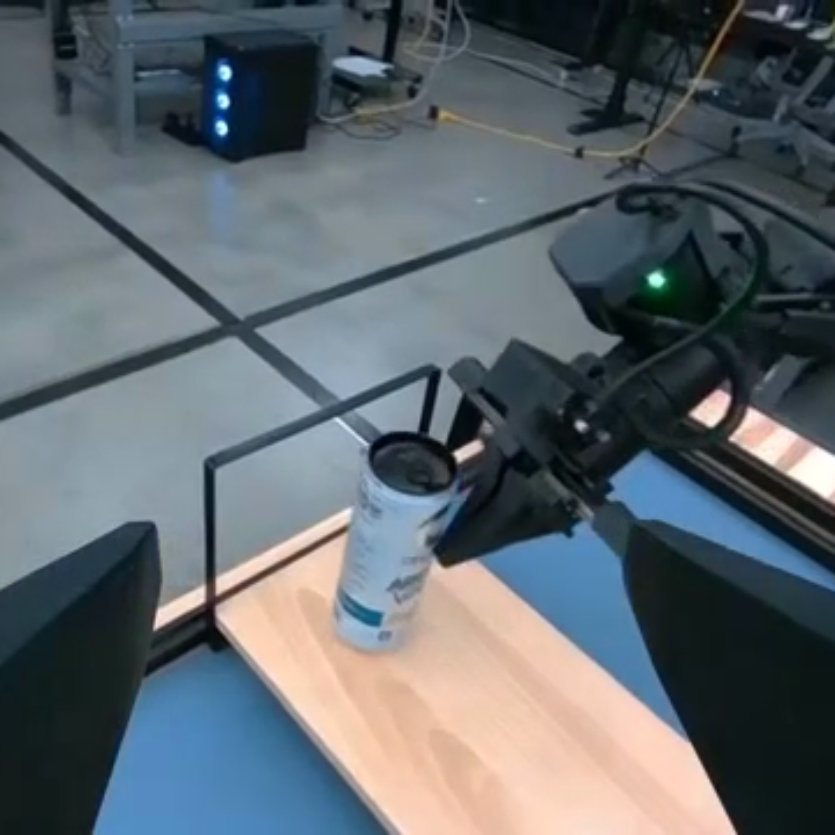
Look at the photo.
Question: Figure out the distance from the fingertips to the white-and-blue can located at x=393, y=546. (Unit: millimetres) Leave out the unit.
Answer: 363

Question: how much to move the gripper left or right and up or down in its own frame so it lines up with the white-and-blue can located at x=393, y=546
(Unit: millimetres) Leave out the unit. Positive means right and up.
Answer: 32, -174

